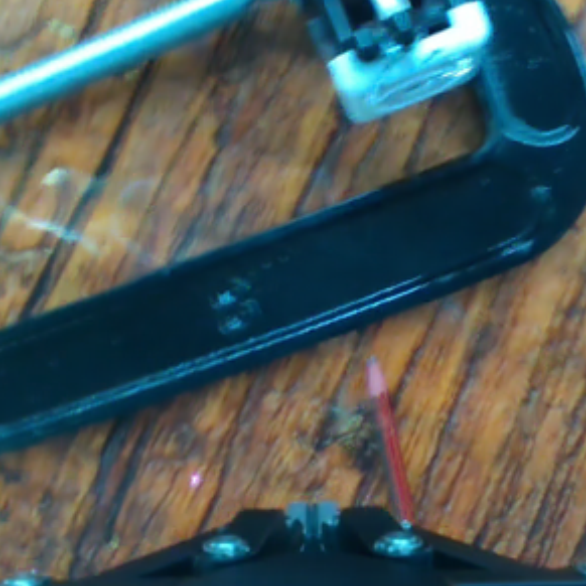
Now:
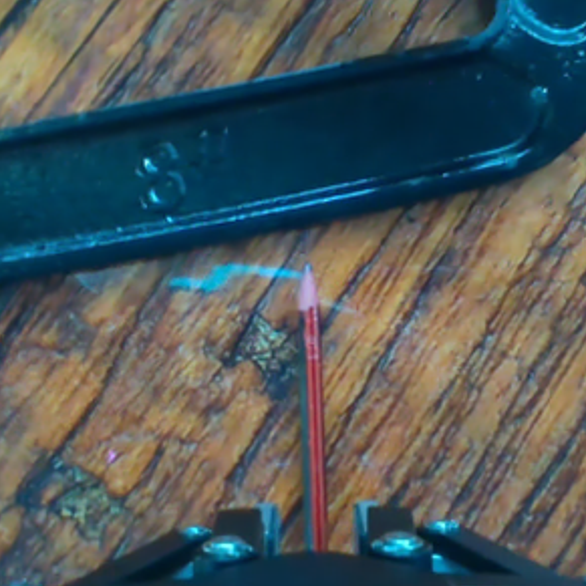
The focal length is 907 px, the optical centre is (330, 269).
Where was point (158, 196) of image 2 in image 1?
[239, 322]
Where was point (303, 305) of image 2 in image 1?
[373, 389]
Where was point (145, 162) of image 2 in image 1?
[222, 296]
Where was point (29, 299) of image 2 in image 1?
[147, 419]
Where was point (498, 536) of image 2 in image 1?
[571, 556]
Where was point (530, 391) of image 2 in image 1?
[576, 433]
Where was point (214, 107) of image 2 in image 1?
[271, 244]
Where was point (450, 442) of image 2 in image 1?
[516, 485]
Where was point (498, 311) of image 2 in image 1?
[537, 369]
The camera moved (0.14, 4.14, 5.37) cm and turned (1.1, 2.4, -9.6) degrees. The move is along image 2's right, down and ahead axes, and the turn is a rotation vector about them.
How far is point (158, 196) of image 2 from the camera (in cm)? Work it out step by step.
In image 1: (239, 322)
Lens distortion: small
Corrected for the turn = (239, 322) rotated by (-1.1, -2.4, 9.6) degrees = (191, 321)
Shift in y = 321 − 196 = 125 px
Pixels from centre = 321 − 269 = 52 px
Depth = (focal length × move down − pixels from centre × move ahead) / shift = (907 × 4.14 − 52 × 5.37) / 125 = (3754.98 − 279.24) / 125 = 3475.74 / 125 = 27.8 cm
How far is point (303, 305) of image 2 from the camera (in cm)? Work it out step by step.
In image 1: (373, 389)
Lens distortion: small
Corrected for the turn = (373, 389) rotated by (-1.1, -2.4, 9.6) degrees = (313, 409)
Shift in y = 409 − 305 = 104 px
Pixels from centre = 409 − 269 = 140 px
Depth = (focal length × move down − pixels from centre × move ahead) / shift = (907 × 4.14 − 140 × 5.37) / 104 = (3754.98 − 751.8) / 104 = 3003.18 / 104 = 28.9 cm
